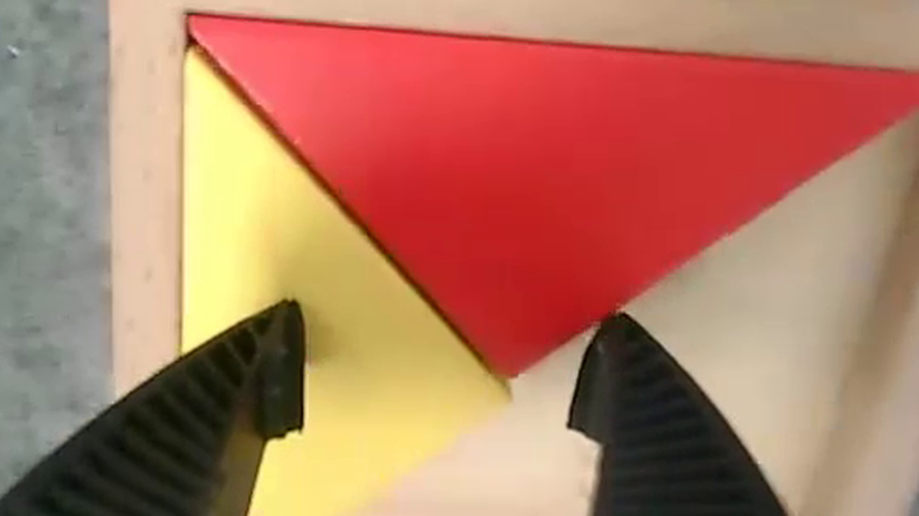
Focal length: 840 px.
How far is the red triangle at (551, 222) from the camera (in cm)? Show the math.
Real size ≈ 4.7 cm
Endpoints: (541, 356), (565, 45)
Size in the image = √((565 - 541)² + (356 - 45)²) = 312 px
Distance from the camera = focal length × real size / size in the image = 840 × 4.7 / 312 = 12.7 cm
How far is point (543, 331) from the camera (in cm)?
12.5
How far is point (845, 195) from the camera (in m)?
0.121
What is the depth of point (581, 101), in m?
0.113
